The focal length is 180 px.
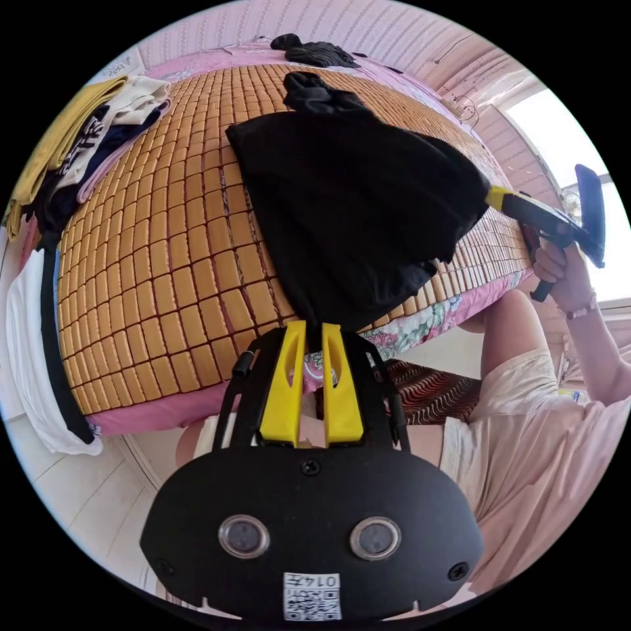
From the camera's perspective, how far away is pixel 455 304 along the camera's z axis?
1.082 feet

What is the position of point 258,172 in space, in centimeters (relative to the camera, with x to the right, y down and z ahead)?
(-8.1, -19.9, 19.0)

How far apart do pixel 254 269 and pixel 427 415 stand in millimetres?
548

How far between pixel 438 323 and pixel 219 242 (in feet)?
1.318

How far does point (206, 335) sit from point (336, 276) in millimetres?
173

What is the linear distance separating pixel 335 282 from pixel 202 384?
0.209 m

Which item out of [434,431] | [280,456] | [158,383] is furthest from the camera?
[434,431]

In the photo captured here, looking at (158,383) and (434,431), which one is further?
(434,431)

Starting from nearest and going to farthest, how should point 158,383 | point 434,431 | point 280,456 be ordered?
point 280,456
point 158,383
point 434,431

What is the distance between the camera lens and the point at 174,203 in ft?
0.568

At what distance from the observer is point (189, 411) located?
7.86 inches

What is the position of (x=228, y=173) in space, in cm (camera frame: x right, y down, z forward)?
(-12.9, -21.0, 19.3)

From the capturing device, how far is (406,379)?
64.8 cm

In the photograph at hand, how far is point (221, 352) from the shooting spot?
200 millimetres

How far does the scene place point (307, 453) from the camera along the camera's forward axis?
0.162 feet

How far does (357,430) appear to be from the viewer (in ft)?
0.204

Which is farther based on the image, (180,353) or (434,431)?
(434,431)

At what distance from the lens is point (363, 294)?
0.719ft

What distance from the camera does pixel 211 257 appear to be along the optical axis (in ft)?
0.645

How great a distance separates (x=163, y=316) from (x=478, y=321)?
90.9 cm

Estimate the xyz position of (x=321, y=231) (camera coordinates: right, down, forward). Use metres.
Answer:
(0.002, -0.109, 0.207)

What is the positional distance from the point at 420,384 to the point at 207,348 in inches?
25.54

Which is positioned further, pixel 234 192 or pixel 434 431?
pixel 434 431
